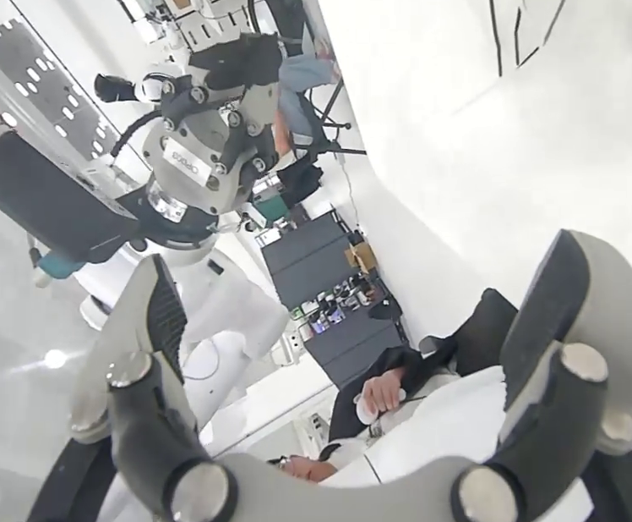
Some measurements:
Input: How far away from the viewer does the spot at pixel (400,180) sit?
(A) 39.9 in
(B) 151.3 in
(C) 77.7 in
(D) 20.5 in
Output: D
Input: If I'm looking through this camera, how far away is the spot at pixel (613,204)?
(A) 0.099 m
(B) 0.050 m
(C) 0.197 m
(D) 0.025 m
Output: C
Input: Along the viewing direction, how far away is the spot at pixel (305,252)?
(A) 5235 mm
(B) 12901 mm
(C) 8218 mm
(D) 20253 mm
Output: A
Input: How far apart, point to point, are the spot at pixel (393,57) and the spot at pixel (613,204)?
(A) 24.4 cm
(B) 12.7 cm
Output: A
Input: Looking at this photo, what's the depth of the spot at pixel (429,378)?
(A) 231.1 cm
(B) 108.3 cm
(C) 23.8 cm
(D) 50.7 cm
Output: B
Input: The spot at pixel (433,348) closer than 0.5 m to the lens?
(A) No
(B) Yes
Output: A
